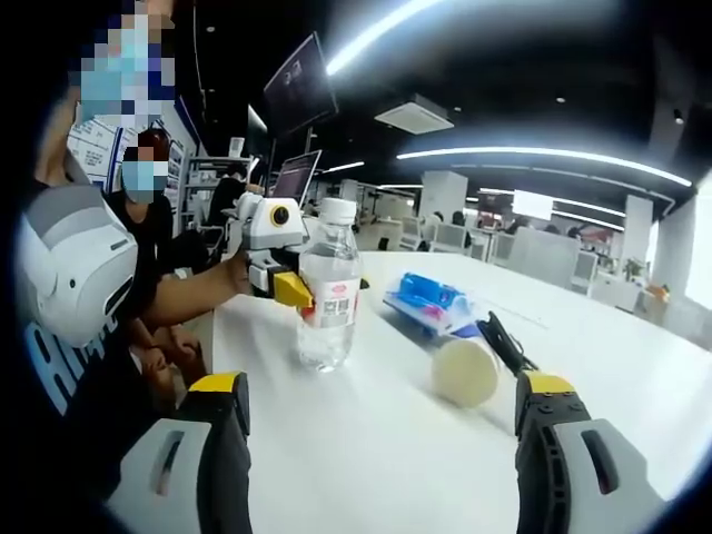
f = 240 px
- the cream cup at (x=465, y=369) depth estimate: 20.6 cm
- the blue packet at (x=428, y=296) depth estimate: 37.3 cm
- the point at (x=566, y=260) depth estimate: 106.8 cm
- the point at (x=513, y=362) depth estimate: 19.1 cm
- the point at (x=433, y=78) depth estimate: 223.6 cm
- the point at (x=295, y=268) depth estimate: 29.5 cm
